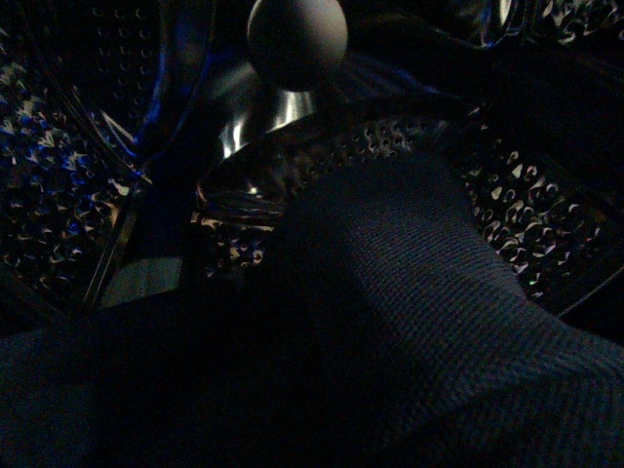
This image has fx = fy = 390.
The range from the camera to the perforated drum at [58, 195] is 0.34 m.
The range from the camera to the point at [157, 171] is 0.46 m.
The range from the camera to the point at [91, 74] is 0.39 m.
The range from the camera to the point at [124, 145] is 0.44 m.
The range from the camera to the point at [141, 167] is 0.46 m.
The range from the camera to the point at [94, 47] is 0.38 m.
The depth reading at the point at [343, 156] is 0.53 m.
